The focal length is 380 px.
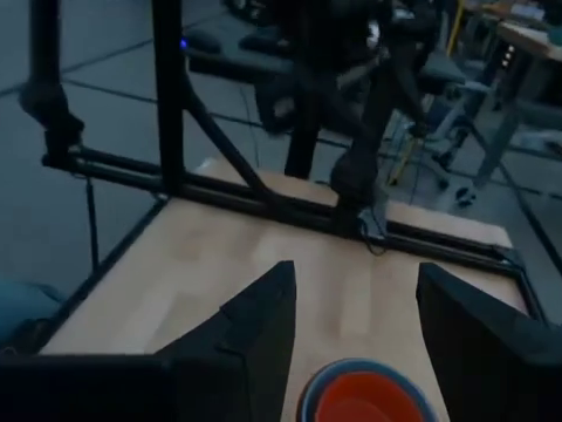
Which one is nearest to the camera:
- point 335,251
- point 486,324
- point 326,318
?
point 486,324

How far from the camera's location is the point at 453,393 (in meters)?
0.078

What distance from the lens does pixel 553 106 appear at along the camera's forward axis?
2176mm

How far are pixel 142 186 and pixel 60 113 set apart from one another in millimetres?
202

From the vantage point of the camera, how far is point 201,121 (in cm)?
70.2

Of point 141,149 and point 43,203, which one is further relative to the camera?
point 141,149

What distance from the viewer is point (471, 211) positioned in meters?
2.341

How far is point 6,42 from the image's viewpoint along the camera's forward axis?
11.787 ft

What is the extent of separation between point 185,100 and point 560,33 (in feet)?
7.262

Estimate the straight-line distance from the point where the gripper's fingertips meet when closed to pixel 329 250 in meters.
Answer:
0.631

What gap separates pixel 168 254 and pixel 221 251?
3.56 inches

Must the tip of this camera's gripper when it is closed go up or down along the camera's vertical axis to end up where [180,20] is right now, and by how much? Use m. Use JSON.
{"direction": "up", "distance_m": 0.311}

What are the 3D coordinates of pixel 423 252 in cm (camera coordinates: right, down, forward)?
(29.1, 8.5, 75.1)

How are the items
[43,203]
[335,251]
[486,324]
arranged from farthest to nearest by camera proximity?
1. [43,203]
2. [335,251]
3. [486,324]

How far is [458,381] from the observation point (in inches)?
2.95

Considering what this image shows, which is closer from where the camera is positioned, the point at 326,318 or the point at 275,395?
the point at 275,395

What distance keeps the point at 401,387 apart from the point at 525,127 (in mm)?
2538

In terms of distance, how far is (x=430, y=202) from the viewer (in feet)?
7.544

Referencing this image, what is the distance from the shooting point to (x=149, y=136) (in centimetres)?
268.6

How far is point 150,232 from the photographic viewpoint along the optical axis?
0.710 metres

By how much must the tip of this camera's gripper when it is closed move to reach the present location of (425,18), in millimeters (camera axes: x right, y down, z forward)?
(117, -203, 242)

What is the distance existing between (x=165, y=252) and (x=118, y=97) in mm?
2844

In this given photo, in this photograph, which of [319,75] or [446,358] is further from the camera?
[319,75]

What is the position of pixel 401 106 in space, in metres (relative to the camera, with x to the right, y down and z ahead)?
(0.119, -0.103, 0.366)

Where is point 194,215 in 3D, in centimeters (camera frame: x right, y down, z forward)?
(-16.7, 0.8, 76.7)

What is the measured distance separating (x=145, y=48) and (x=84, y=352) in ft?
14.249

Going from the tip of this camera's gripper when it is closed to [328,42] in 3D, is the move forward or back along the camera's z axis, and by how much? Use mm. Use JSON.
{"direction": "forward", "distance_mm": 238}
